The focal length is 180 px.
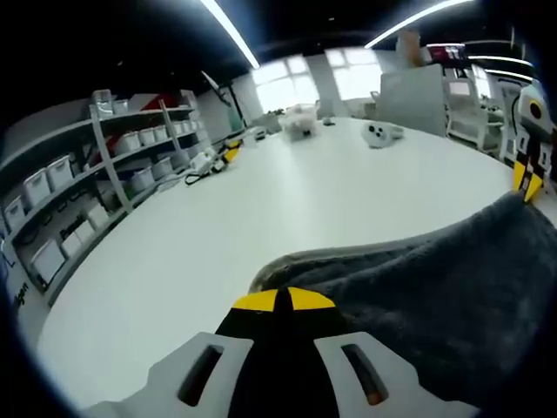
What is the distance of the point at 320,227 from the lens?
0.589 feet

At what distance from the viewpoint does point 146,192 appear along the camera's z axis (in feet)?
6.26

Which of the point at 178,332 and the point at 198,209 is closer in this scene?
the point at 178,332

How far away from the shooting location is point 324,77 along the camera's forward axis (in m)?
4.27

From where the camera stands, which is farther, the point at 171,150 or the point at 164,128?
the point at 171,150

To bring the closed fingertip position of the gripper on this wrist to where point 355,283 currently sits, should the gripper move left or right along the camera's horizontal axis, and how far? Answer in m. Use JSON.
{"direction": "right", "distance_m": 0.048}

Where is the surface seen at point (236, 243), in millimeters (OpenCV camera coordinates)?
(-51, 39, 201)

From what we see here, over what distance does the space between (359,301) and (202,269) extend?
0.512 ft

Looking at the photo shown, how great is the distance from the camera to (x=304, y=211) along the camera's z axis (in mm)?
218

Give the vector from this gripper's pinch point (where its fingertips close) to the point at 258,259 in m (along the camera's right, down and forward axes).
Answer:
(-0.020, -0.003, 0.043)

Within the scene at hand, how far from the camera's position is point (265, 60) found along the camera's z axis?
407.4cm

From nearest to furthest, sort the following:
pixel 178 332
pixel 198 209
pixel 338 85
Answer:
pixel 178 332 < pixel 198 209 < pixel 338 85

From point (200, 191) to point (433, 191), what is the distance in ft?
1.69

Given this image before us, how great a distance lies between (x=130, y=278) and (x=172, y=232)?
0.12m

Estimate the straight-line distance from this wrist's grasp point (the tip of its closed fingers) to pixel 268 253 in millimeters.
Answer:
47

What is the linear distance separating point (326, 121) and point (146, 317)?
0.98 m

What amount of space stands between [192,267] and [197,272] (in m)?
0.01

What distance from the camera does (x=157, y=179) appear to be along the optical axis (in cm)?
233.3

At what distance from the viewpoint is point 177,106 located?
3.33 m

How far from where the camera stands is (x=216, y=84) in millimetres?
1292

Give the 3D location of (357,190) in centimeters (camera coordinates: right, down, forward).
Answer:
(9.6, -2.3, 22.1)

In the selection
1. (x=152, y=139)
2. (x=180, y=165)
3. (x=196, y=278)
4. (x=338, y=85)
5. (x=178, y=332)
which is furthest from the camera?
(x=338, y=85)

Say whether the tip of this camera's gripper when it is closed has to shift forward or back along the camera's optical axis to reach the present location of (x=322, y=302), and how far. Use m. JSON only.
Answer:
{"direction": "back", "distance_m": 0.038}

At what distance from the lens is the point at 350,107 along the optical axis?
4.60m

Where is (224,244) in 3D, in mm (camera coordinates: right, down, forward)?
(-67, 42, 207)

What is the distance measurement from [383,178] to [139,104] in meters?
4.20

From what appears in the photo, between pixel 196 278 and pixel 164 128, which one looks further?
pixel 164 128
